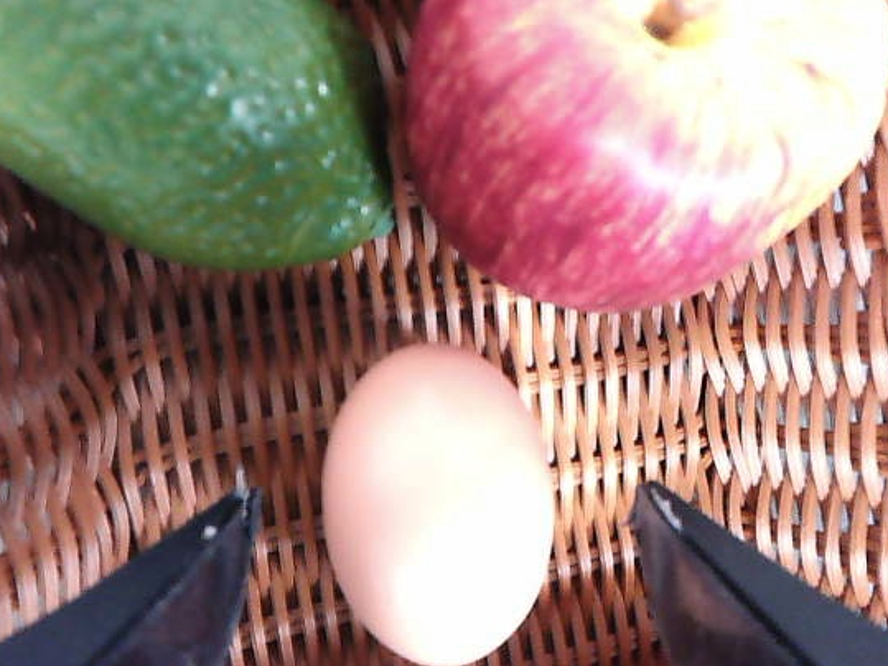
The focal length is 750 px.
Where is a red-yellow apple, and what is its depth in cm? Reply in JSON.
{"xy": [636, 104], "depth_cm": 9.0}
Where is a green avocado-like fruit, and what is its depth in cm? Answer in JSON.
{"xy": [160, 79], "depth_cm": 9.7}
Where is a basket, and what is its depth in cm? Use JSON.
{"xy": [98, 384], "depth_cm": 14.7}
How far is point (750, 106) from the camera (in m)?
0.093
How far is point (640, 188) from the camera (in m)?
0.093
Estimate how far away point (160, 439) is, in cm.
15.5
